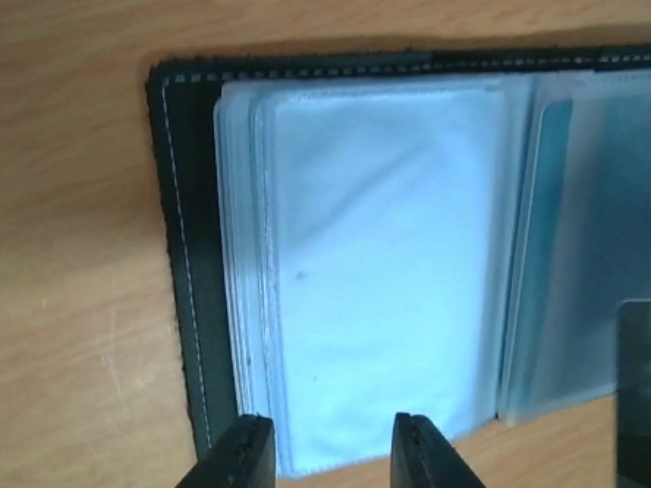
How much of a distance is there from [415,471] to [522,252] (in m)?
0.08

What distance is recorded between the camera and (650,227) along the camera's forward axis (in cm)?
14.9

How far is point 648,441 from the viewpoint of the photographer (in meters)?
0.13

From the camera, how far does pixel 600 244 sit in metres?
0.14

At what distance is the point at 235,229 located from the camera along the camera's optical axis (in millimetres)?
118

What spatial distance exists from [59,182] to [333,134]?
0.178ft

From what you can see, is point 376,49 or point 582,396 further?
point 582,396

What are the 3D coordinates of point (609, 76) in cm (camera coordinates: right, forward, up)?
(6.5, 13.0, 3.8)

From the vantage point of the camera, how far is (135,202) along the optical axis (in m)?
0.12

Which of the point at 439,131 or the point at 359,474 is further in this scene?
the point at 359,474

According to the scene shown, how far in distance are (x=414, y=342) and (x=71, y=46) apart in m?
0.10

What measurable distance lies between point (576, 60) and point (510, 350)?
0.07 m

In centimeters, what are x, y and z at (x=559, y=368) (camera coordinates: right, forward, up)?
(6.4, 15.7, -3.4)

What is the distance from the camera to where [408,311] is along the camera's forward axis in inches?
5.30

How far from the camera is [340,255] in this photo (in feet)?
0.41

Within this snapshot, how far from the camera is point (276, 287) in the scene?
124mm

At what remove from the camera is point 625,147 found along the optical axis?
0.14 meters

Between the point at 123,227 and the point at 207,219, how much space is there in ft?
0.06

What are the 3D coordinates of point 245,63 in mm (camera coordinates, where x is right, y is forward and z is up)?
(-16, 112, 35)

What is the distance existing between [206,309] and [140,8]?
0.203 ft

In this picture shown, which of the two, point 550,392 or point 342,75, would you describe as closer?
point 342,75
